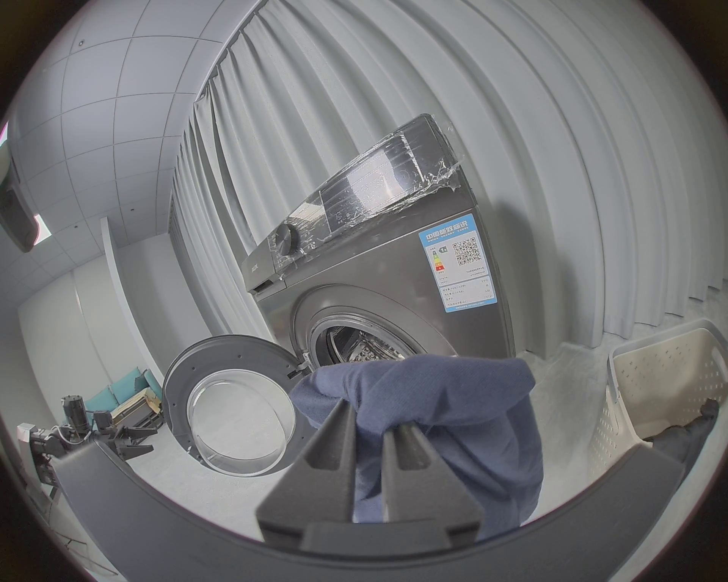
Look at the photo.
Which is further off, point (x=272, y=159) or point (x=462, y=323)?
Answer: Point (x=272, y=159)
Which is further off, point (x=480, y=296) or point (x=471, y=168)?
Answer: Point (x=471, y=168)
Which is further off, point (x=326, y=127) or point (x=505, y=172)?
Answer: Point (x=326, y=127)
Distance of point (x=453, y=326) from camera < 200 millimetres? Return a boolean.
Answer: False
